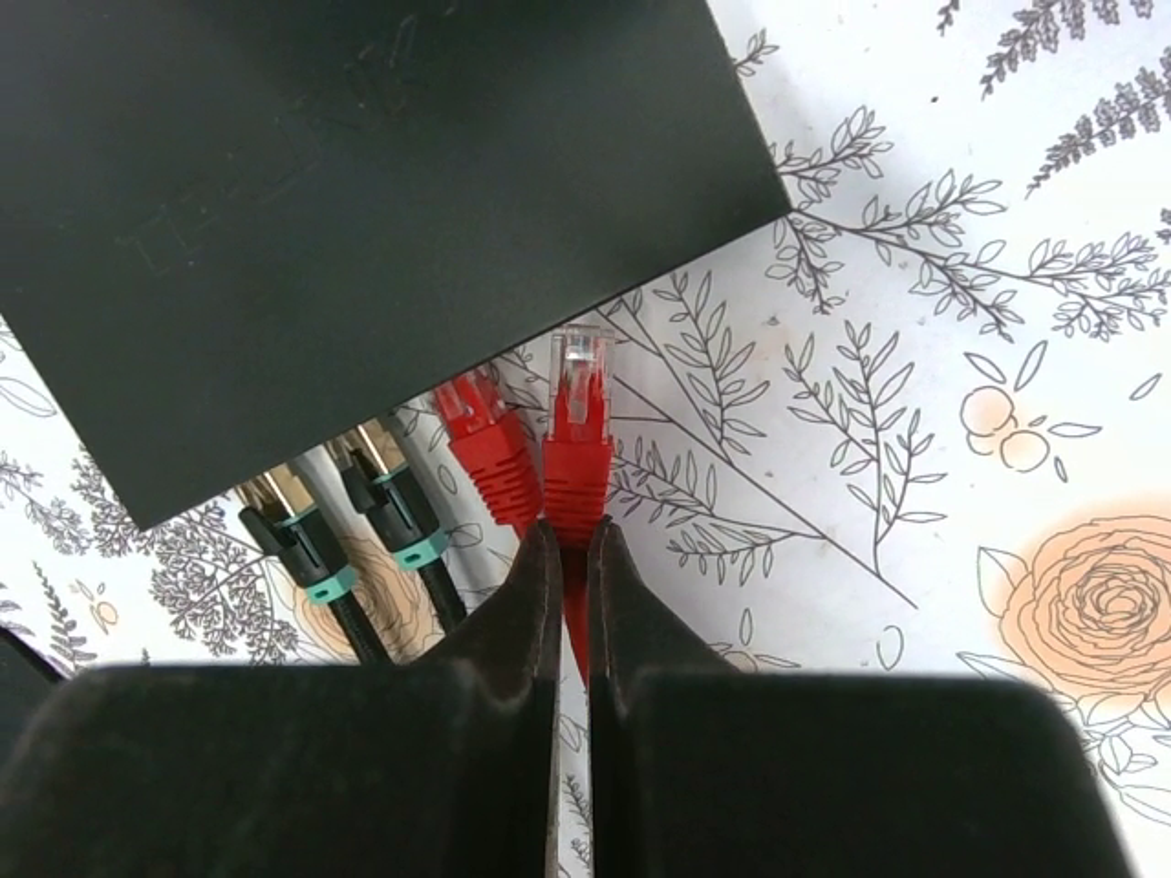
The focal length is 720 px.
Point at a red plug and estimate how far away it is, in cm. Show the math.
Position in the image: (489, 447)
Opposite edges: (465, 469), (524, 439)
Size in pixels = sqrt((524 - 465)**2 + (469 - 439)**2) = 66 px
True size ~ 1.4 cm
Depth = focal length * true size / size in pixels = 720 * 1.4 / 66 = 15.3 cm
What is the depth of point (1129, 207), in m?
0.118
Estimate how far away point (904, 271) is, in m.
0.130
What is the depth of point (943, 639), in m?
0.150
